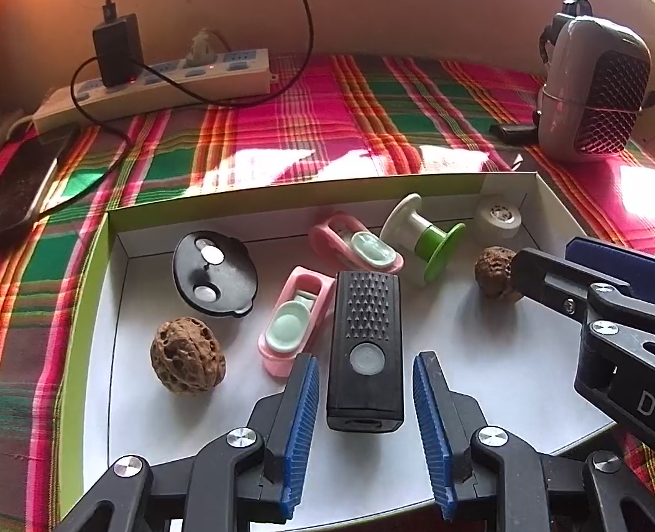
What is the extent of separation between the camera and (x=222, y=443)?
0.256 ft

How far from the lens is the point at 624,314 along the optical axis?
80mm

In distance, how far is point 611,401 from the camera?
0.221ft

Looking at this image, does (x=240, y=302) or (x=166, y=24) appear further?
(x=166, y=24)

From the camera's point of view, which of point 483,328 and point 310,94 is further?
point 310,94

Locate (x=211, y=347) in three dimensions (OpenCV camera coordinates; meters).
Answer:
(-0.046, 0.031, 0.143)

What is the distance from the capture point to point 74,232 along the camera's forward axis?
0.689 ft

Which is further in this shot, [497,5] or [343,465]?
[497,5]

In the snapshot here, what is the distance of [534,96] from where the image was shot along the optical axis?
0.387m

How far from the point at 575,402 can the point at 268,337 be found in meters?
0.142

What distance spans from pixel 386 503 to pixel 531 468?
0.252ft

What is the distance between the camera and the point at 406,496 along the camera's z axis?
12.2 cm

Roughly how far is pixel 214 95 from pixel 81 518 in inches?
13.54

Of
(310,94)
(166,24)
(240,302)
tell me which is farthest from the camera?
(166,24)

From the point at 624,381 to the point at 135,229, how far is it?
206 mm

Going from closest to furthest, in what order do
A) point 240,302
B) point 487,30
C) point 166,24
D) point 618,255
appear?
1. point 618,255
2. point 240,302
3. point 166,24
4. point 487,30

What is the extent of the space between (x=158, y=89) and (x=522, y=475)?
37.6 centimetres

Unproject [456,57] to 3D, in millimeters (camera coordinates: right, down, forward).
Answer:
(167, -282, 439)

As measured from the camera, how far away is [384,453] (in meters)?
0.134

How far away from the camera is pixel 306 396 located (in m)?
0.098

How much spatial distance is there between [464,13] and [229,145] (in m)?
0.359

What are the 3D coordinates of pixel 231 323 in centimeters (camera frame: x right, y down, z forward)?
(-4.4, 2.6, 17.0)

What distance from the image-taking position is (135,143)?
0.280 metres
